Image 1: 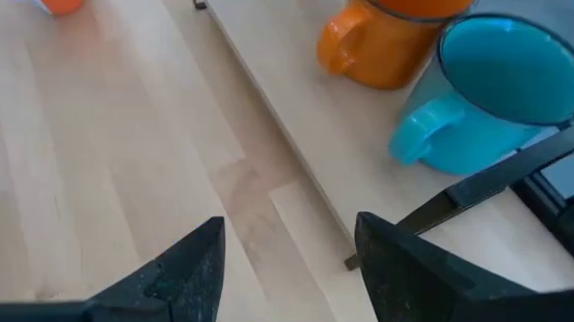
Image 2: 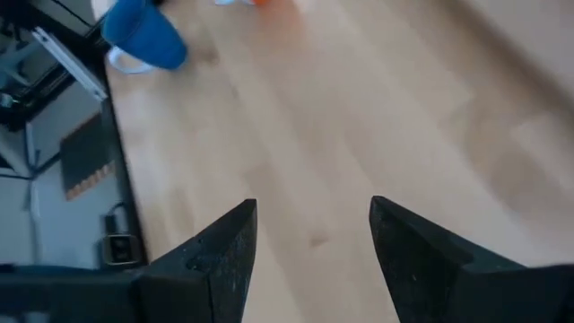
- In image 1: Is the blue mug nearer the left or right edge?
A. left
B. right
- B.
